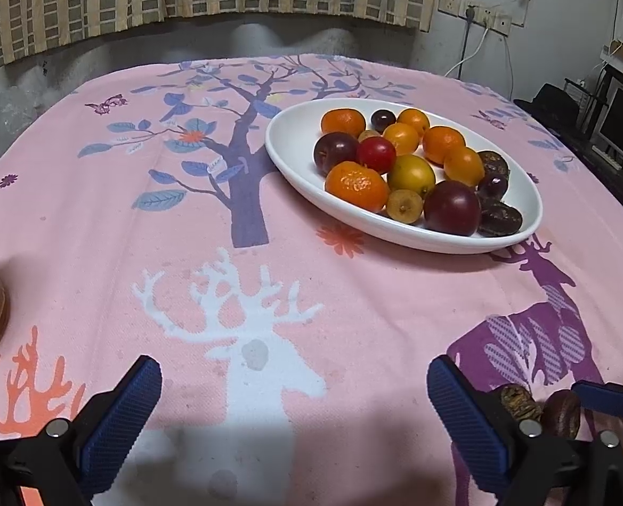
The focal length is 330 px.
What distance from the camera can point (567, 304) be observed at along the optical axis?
20.0 cm

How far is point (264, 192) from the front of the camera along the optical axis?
0.25 m

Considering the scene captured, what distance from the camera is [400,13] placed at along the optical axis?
776 millimetres

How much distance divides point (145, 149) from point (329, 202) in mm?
211

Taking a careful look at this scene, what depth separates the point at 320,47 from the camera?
0.92 m

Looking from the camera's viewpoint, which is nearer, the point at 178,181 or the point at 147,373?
the point at 147,373

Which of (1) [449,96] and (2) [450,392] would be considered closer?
(2) [450,392]

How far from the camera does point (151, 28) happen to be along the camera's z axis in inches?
29.73

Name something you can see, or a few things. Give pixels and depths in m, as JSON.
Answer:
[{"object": "counter", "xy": [351, 292], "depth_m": 0.189}]

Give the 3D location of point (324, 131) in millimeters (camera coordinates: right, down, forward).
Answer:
(14, -119, 306)

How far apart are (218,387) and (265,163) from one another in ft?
0.64

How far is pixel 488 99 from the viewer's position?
57.3 cm

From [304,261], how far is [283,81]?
364 mm

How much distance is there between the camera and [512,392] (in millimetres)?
133

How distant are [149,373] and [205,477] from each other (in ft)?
0.19

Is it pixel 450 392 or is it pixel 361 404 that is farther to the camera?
pixel 361 404

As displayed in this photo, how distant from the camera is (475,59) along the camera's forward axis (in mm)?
989

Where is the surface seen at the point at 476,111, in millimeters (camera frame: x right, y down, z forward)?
(302, -260, 505)
